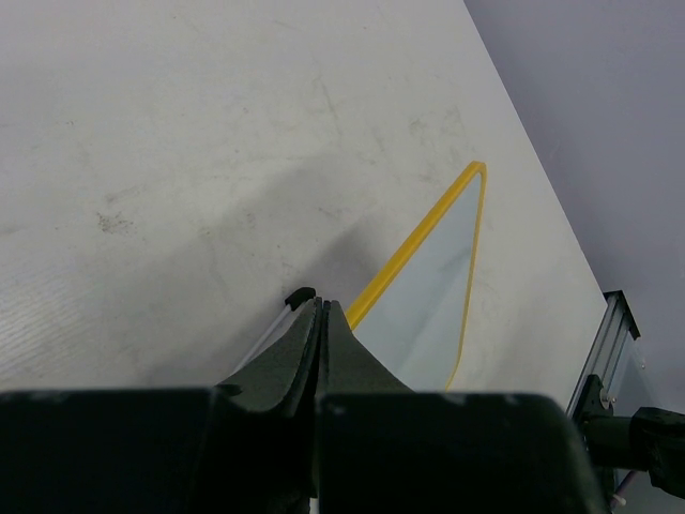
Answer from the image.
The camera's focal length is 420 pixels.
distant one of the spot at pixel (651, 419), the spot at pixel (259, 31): The spot at pixel (651, 419)
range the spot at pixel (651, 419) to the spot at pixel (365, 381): 56 centimeters
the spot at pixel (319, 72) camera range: 40 centimeters
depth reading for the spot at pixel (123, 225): 26 centimeters
